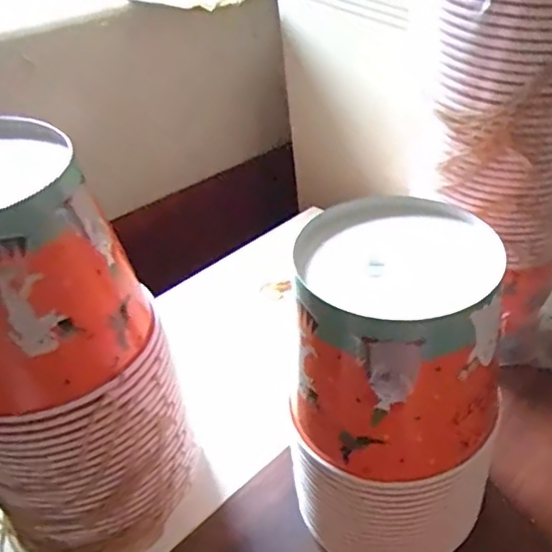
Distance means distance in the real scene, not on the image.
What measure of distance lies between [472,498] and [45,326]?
13.40 inches

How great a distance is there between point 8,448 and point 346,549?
0.25 meters

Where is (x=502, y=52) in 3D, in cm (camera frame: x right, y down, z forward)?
(17.2, -16.6, 45.6)

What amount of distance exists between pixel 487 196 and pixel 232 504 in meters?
0.35

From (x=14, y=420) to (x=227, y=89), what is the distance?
2.548ft

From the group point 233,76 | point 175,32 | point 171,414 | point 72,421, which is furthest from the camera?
point 233,76

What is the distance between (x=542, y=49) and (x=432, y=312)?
0.25 meters

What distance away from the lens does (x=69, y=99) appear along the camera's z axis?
0.91 meters

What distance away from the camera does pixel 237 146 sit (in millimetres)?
1199

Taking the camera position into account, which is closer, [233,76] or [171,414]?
[171,414]

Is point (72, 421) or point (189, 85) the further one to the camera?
point (189, 85)

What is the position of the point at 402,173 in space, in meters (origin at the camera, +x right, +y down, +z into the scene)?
(0.241, -0.186, 1.137)

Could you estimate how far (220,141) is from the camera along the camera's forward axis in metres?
1.16

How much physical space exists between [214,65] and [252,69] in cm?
8.0

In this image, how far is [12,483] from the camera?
0.46m

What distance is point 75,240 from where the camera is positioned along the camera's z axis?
396 millimetres

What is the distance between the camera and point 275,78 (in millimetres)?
1139

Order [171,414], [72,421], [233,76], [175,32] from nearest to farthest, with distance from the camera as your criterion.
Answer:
[72,421]
[171,414]
[175,32]
[233,76]

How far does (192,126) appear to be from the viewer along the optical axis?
1088 millimetres

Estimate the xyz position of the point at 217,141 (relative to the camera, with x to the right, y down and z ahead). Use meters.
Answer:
(-0.089, -0.227, 1.152)

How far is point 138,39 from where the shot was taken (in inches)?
36.25

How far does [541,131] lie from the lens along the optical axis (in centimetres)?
47.6
